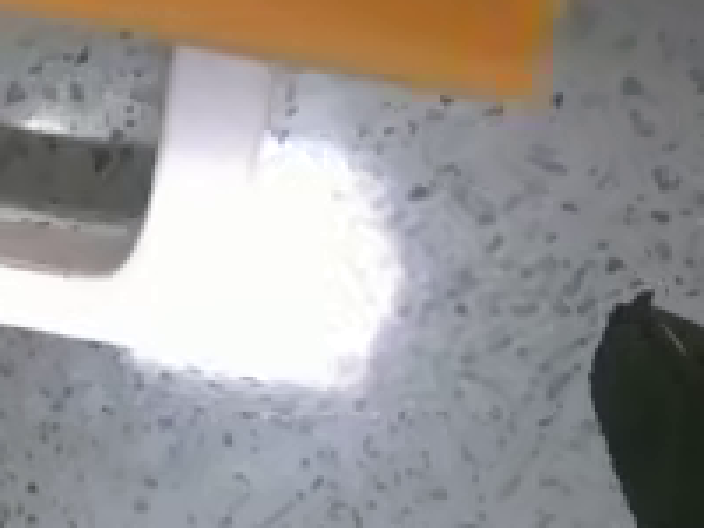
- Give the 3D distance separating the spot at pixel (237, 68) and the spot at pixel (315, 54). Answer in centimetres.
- 3.5cm
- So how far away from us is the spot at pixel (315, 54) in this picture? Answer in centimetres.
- 12.8cm
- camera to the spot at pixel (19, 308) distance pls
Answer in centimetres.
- 17.6cm
